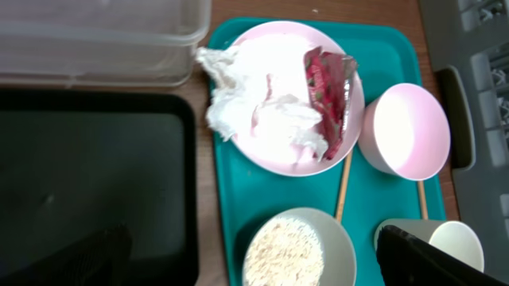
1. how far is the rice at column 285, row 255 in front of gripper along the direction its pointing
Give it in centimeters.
~12.9 cm.
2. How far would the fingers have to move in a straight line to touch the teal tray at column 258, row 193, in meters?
~0.201 m.
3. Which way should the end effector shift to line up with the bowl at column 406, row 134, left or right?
Right.
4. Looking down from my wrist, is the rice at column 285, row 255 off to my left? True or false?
False.
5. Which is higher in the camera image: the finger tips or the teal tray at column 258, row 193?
The teal tray at column 258, row 193.
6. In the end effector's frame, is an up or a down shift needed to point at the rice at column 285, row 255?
Down.
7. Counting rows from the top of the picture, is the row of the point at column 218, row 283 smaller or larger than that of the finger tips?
Larger.
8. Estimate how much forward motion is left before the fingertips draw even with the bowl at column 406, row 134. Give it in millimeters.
~255 mm.
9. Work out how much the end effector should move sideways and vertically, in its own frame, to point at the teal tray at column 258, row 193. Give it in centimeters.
Right 0.4 cm, down 10.8 cm.
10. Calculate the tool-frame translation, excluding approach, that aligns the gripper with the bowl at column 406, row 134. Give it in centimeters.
Right 20.9 cm, down 7.3 cm.
